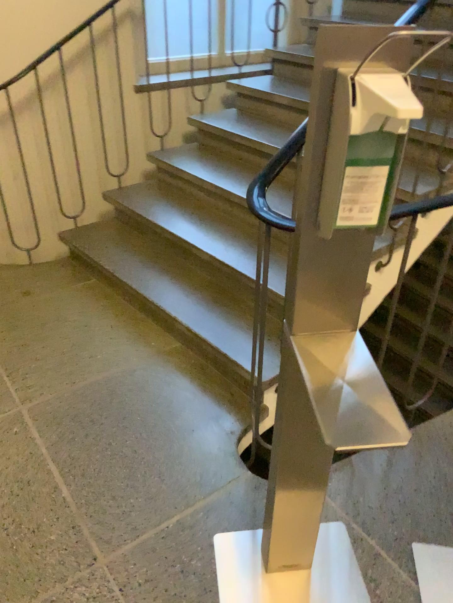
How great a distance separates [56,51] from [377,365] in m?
2.30

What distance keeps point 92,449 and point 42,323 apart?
0.84 meters

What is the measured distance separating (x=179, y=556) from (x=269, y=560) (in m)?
0.26

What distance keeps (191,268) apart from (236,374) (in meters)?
0.68

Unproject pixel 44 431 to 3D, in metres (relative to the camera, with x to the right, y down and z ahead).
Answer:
(-0.65, 0.49, 1.80)

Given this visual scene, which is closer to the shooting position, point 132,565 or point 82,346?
point 132,565

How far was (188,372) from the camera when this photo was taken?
208 centimetres

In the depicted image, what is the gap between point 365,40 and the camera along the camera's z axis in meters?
0.69

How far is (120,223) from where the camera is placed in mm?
2873

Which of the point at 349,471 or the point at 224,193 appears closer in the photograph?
the point at 349,471

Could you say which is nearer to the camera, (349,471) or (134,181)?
(349,471)

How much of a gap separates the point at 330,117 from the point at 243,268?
58.4 inches

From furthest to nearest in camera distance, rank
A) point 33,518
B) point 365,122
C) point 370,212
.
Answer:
point 33,518 > point 370,212 > point 365,122

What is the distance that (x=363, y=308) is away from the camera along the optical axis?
2.12 metres

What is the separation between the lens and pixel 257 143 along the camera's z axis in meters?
2.75

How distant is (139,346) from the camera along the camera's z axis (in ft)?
7.27

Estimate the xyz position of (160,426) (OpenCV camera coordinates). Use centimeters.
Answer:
(-24, 48, 183)

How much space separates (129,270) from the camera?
2.60 meters

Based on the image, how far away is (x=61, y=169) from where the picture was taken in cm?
303

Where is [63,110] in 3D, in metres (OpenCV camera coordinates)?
(-0.93, -1.06, 2.86)

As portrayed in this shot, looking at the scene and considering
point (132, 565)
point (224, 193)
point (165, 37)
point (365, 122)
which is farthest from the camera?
point (165, 37)

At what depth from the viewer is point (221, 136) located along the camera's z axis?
2967mm

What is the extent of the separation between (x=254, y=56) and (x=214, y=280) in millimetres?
1676
